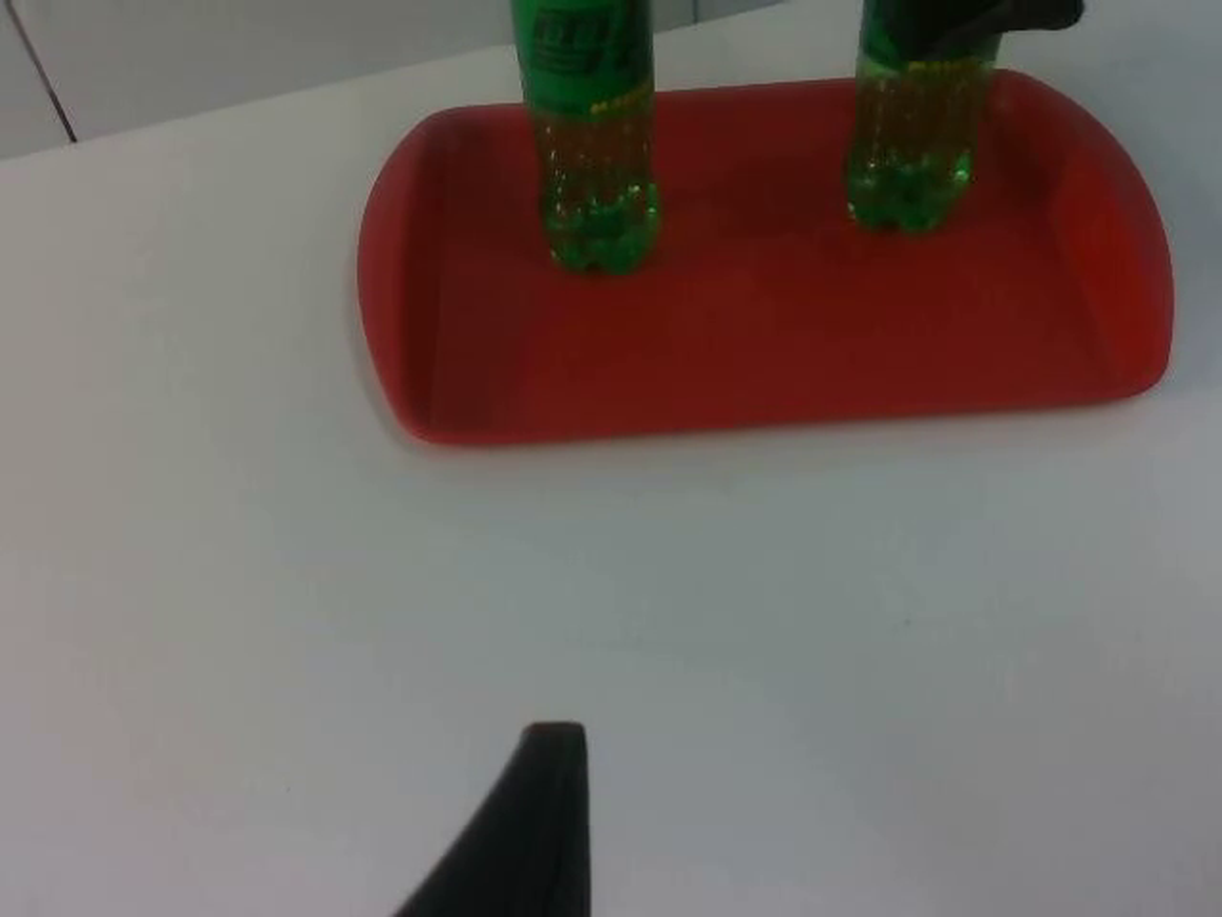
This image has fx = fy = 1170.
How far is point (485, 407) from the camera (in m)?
0.533
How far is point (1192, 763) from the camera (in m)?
0.415
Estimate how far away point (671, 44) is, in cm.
72.8
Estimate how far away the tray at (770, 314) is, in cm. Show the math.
Physical span ≈ 37.8 cm
Opposite edges: (359, 283), (1161, 229)
Span in the image = √((1161 - 359)² + (283 - 229)²) = 804 px
Depth = focal length · physical span / span in the image = 1170 · 37.8 / 804 = 55.0 cm
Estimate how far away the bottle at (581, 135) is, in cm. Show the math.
Physical span ≈ 5.4 cm
Opposite edges: (534, 138), (651, 132)
Span in the image = √((651 - 534)² + (138 - 132)²) = 117 px
Depth = focal length · physical span / span in the image = 1170 · 5.4 / 117 = 54.0 cm
